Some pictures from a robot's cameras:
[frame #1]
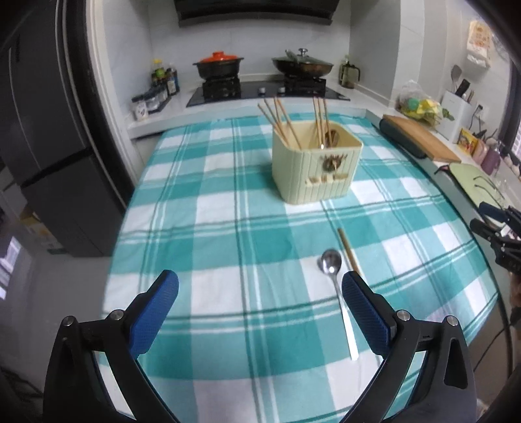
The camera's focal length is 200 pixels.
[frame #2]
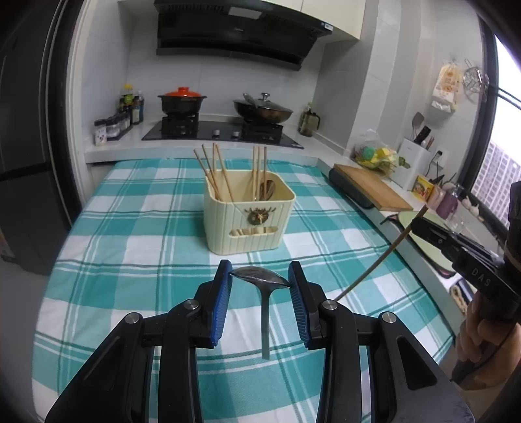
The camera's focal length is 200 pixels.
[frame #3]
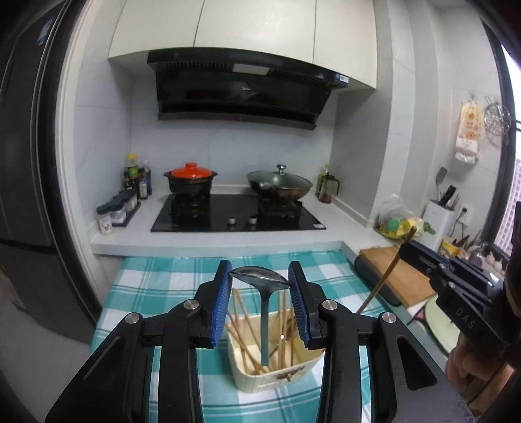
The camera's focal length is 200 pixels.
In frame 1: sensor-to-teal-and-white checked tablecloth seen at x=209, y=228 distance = 0.366m
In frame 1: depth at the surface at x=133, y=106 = 0.641m
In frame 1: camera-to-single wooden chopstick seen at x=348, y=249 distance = 0.323m
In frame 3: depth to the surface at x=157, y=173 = 1.064m
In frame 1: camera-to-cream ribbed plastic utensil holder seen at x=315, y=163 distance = 0.330m
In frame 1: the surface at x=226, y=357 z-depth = 0.216m
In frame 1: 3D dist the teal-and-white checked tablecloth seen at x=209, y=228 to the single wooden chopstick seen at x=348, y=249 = 0.253m
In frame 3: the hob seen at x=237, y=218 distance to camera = 0.881m
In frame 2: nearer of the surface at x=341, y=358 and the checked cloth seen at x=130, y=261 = the surface at x=341, y=358
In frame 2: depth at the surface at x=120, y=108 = 0.791m
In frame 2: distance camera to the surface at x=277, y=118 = 0.906m
